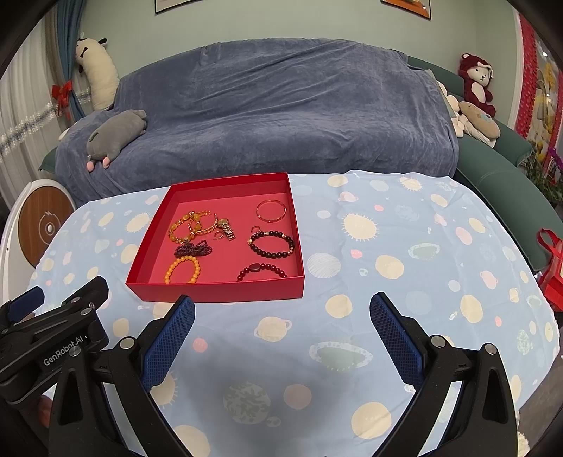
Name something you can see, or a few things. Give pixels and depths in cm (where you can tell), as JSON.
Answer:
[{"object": "orange bead bracelet", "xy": [183, 269]}, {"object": "red bag", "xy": [552, 267]}, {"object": "red tray", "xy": [225, 294], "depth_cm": 25.4}]

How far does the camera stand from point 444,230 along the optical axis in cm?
34.7

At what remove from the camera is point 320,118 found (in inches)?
36.75

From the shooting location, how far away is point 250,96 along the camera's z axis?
1.007 m

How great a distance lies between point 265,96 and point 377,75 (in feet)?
2.360

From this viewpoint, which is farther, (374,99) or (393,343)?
(374,99)

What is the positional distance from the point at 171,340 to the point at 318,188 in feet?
1.364

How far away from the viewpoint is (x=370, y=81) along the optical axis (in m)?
0.970

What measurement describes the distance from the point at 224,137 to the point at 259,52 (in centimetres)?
73.3

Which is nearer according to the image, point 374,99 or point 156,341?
point 156,341

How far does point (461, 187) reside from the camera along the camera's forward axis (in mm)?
460

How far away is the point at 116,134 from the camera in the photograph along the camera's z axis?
2.674ft

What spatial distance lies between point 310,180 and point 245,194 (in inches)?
5.89

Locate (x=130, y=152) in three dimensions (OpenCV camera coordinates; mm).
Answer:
(-771, -429, 843)

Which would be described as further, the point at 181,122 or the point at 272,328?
the point at 181,122

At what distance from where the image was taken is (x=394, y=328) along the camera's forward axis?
0.077 metres

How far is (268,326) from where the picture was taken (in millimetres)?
248

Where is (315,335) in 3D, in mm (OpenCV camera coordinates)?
(39, 116, 238)
